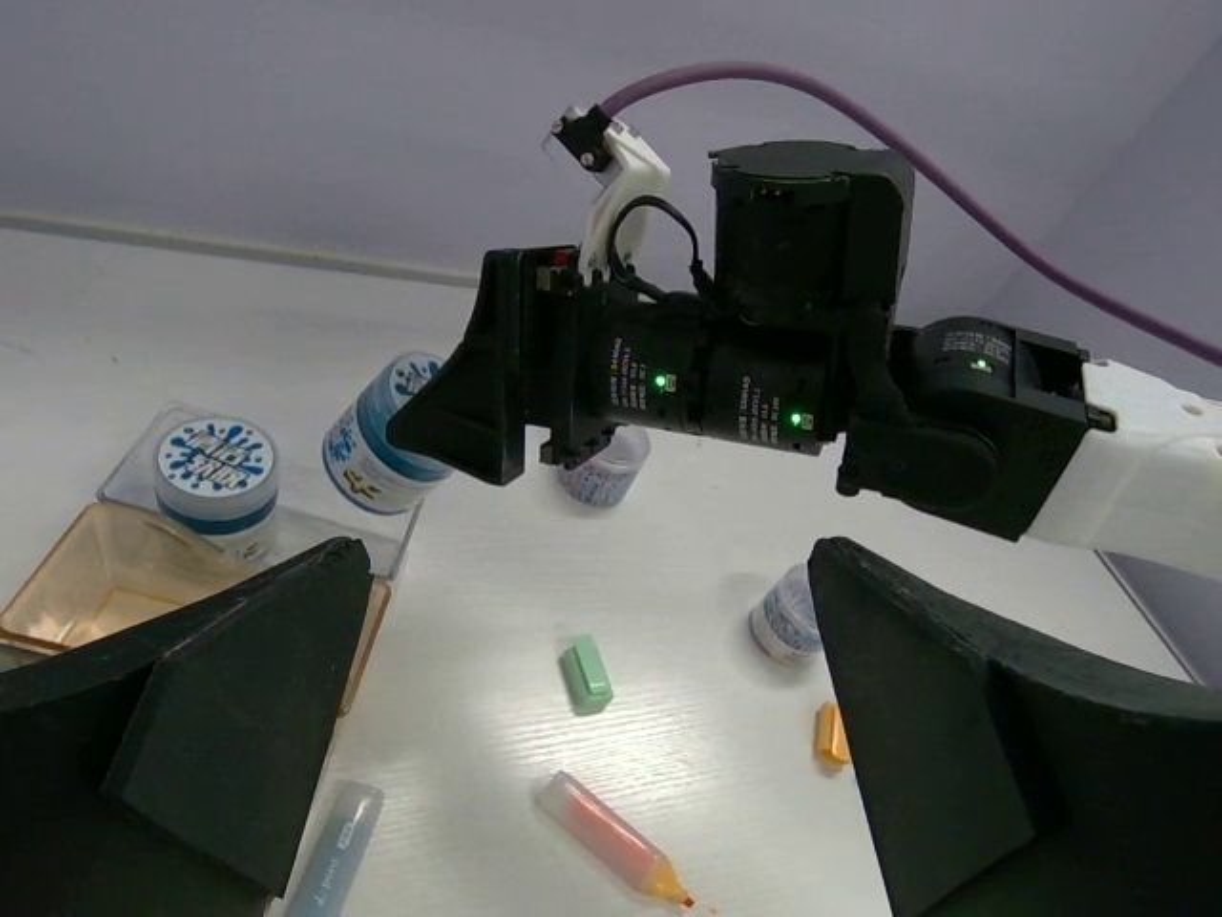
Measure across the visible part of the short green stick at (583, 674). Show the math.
True size ≈ 4.9 cm
Edge pixels: (571, 638), (597, 714)
Size in the image = √((597 − 571)² + (714 − 638)²) = 80 px
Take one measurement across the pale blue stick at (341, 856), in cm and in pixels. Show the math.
True size ≈ 2.5 cm
Edge pixels: (314, 846), (360, 864)
Size in the image = √((360 − 314)² + (864 − 846)²) = 49 px
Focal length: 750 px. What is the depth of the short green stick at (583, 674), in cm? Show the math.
Depth = focal length × true size ÷ size in the image = 750 × 4.9 ÷ 80 = 45.9 cm
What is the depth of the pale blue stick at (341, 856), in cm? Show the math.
Depth = focal length × true size ÷ size in the image = 750 × 2.5 ÷ 49 = 38.3 cm
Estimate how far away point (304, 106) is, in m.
0.595
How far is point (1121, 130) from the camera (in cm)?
82.9
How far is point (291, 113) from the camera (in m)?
0.596
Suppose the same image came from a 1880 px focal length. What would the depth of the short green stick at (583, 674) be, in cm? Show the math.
Depth = focal length × true size ÷ size in the image = 1880 × 4.9 ÷ 80 = 115.2 cm
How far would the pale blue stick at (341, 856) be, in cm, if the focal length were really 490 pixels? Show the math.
Depth = focal length × true size ÷ size in the image = 490 × 2.5 ÷ 49 = 25.0 cm
